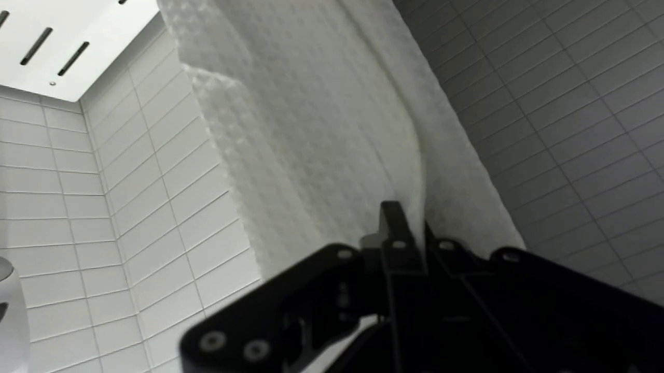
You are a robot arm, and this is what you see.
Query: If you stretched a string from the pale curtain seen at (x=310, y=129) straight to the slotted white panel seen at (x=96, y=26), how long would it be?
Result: approx 38.7in
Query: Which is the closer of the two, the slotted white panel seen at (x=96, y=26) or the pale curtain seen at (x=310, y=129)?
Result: Should be the pale curtain.
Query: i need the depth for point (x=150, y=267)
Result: Its depth is about 42.2in.
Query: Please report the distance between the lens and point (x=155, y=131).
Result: About 42.1in from the camera.
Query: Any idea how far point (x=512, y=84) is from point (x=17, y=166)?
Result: About 66.6in apart.
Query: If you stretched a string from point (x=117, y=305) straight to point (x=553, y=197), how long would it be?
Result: They're about 58.7in apart.
